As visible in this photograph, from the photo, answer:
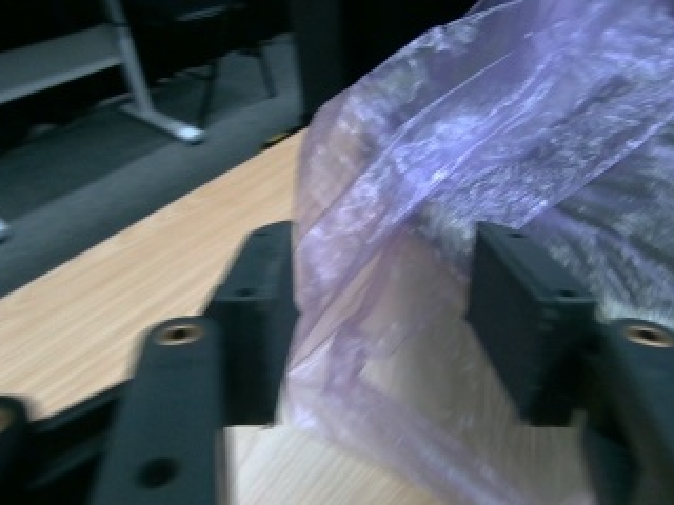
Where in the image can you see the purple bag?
[407, 285]

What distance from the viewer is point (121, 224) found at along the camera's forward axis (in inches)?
59.42

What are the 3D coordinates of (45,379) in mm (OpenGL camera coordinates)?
(-203, -89, -321)

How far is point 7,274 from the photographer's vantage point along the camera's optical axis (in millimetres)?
1343

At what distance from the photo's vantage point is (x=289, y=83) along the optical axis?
2.308 m

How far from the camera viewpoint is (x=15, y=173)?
173.6 centimetres

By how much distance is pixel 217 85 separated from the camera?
229.5 cm

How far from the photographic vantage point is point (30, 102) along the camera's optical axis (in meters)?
1.888

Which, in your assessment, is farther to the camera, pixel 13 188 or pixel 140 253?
pixel 13 188

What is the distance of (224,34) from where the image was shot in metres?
2.264

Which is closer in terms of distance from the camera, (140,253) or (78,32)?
(140,253)

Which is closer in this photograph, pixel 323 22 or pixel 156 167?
pixel 323 22

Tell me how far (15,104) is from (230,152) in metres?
0.891

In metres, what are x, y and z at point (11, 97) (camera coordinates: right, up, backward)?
(-1.171, 0.558, -1.661)

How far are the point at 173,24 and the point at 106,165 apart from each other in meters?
0.599

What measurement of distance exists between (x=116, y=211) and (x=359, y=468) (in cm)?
151.9

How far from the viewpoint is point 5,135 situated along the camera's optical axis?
72.80 inches

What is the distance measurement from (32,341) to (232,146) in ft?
5.265
